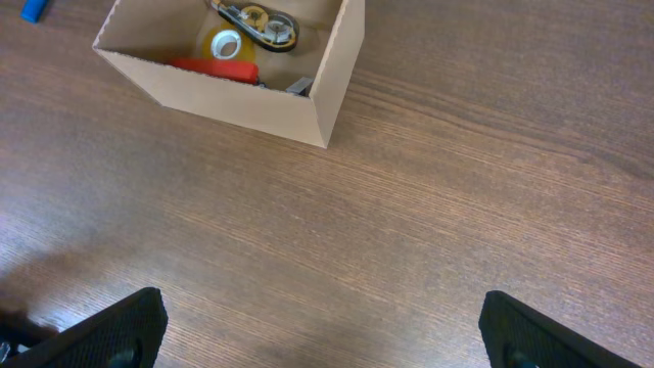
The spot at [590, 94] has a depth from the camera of 31.4 centimeters.
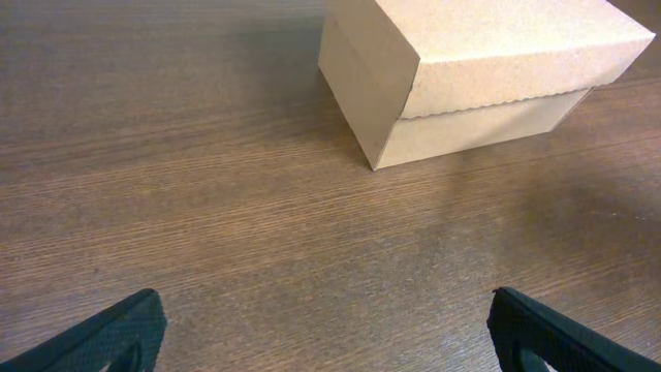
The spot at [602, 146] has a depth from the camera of 32.0 centimeters.
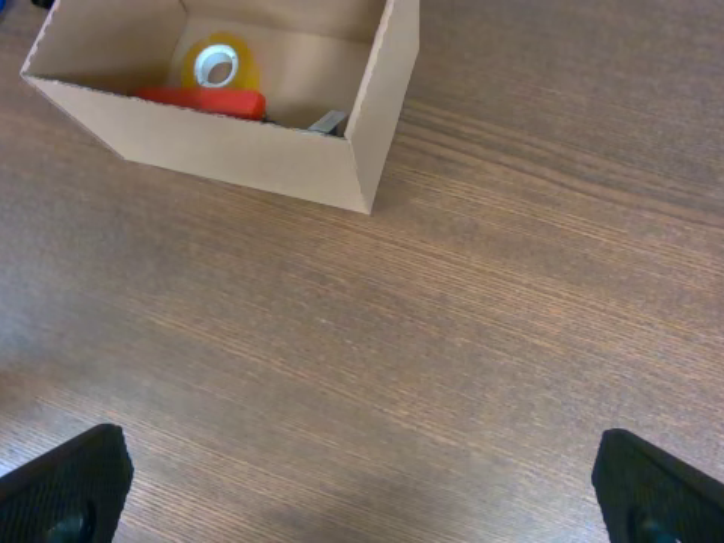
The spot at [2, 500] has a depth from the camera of 6.4 centimeters.
